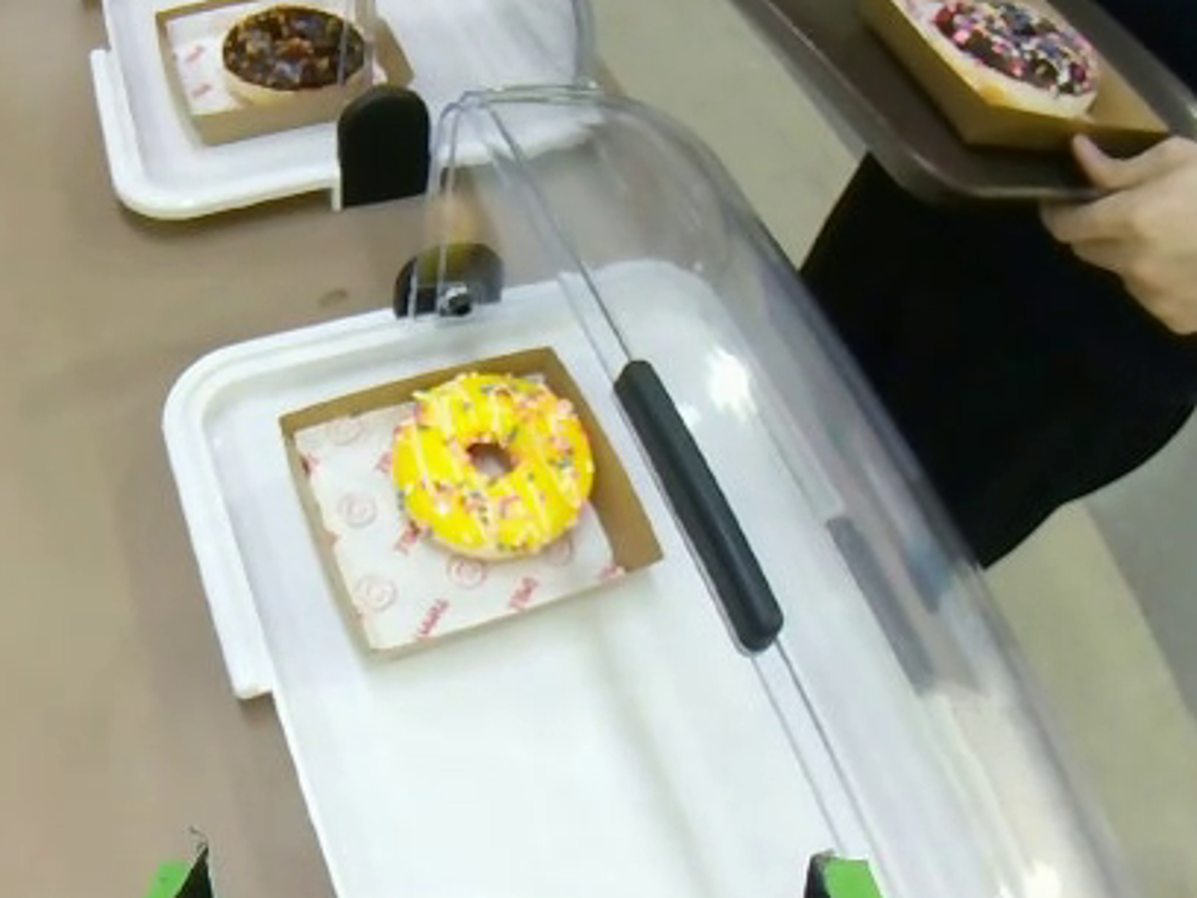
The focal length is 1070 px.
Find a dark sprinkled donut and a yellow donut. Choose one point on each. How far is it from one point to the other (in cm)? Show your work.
Dark sprinkled donut: pixel (1051, 68), depth ≈ 40.6 cm
Yellow donut: pixel (482, 515), depth ≈ 48.0 cm
Offset in the image plane ≈ 33.7 cm
Depth offset = 48.0 - 40.6 = 7.4 cm
Total distance = sqrt(offset in the image plane^2 + depth offset^2) = sqrt(33.7^2 + 7.4^2) = 34.5 cm
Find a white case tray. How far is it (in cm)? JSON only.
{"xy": [459, 30], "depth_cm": 68.0}
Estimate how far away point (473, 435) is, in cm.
49.3
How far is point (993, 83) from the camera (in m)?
0.394
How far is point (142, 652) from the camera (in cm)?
46.7
